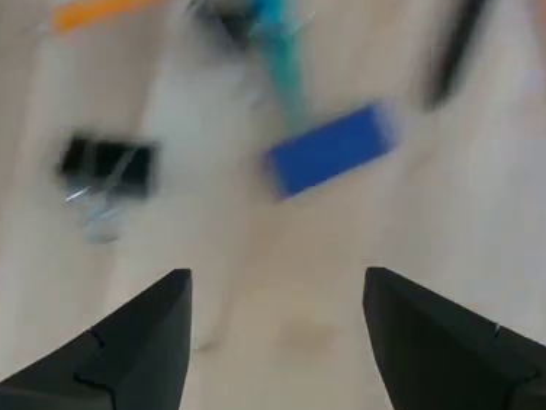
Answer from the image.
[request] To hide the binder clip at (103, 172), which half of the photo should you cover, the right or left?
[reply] Left.
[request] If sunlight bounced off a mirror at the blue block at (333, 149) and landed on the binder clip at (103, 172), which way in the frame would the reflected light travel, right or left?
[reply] Left.
